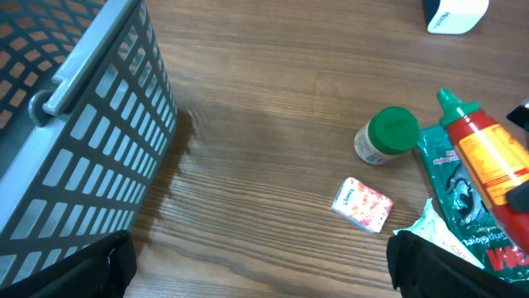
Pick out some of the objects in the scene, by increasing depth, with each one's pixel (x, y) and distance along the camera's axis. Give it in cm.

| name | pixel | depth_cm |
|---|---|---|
| gray plastic basket | [88, 112] | 19.7 |
| green lid jar | [393, 132] | 37.1 |
| small pink white box | [357, 203] | 39.5 |
| green snack bag | [463, 210] | 40.9 |

